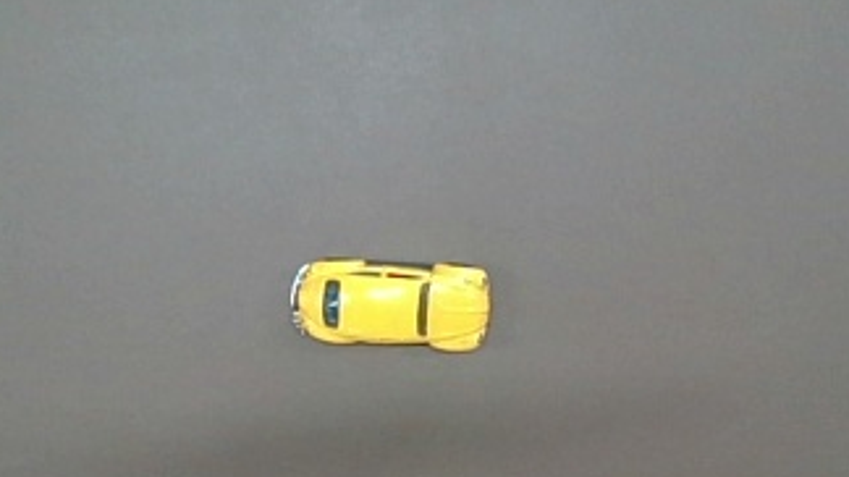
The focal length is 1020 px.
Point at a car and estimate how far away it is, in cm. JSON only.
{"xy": [389, 307], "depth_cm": 55.1}
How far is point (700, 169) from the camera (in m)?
0.58
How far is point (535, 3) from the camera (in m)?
0.56
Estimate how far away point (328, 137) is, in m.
0.57
